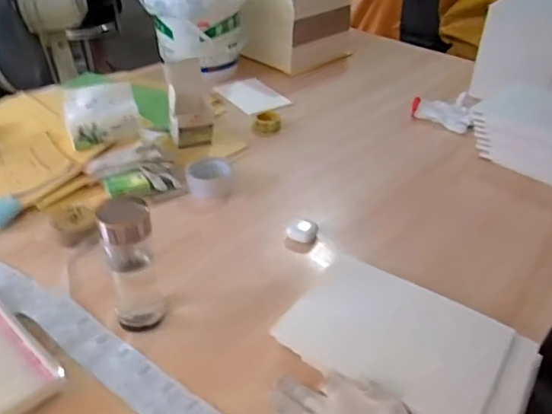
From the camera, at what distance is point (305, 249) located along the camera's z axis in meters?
0.877

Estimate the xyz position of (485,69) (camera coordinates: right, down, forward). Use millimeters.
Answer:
(537, -353, 1325)

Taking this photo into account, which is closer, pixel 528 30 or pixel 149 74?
pixel 528 30

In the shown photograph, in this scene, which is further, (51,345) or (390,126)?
(390,126)

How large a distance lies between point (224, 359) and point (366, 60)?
3.599 feet

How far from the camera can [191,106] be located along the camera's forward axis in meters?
1.133

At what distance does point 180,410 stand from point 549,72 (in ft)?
3.428

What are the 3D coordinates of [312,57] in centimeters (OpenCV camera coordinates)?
(11.2, -45.7, 157.5)

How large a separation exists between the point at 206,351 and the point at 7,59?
111.0 cm

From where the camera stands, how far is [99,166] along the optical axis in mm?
974

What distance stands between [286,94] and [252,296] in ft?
2.350

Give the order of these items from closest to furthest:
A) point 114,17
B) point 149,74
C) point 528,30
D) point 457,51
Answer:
point 528,30 < point 149,74 < point 457,51 < point 114,17

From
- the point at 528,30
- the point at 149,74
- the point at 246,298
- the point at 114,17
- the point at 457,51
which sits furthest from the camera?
the point at 114,17

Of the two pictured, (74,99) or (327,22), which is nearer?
(74,99)

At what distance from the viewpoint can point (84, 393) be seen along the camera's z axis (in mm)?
616

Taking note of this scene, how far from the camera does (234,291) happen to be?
0.793 meters

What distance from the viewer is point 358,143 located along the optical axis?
3.904 ft

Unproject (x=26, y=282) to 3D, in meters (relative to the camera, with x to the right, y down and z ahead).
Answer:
(-0.370, 0.112, 0.765)

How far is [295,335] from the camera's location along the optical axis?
66.8cm

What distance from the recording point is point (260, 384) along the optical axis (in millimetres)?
762

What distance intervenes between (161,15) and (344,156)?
61.4 cm

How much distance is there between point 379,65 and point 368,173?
571 mm

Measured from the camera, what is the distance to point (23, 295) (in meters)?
0.739
